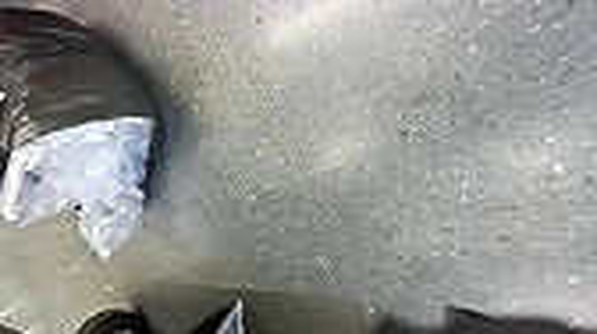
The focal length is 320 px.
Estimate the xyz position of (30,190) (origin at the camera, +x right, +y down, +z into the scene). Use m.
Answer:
(-0.345, 0.029, 0.413)

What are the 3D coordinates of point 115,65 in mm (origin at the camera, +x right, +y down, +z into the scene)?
(-249, -139, 439)

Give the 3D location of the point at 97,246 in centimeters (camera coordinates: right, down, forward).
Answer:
(-30.1, 12.1, 48.4)

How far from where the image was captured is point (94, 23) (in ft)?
1.645

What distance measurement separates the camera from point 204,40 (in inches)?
15.27

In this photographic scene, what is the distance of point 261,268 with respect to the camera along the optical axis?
0.432 metres

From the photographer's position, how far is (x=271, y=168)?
0.380 metres

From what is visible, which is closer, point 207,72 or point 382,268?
point 382,268

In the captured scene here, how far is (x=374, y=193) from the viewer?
0.317 m

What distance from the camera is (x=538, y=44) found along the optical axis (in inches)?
8.79

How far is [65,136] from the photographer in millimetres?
399

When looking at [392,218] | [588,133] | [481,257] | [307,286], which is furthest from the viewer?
[307,286]

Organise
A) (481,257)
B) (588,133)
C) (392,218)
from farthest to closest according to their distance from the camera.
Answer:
(392,218) > (481,257) > (588,133)

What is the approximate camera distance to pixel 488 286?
279 millimetres

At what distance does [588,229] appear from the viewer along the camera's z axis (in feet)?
0.763

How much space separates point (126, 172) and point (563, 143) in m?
0.507

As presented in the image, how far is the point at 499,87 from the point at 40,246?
3.813 feet

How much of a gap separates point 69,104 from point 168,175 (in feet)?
0.522

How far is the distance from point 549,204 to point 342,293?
21.9 cm

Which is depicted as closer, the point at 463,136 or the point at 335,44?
the point at 463,136

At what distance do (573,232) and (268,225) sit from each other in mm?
295

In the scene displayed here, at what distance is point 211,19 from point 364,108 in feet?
0.700
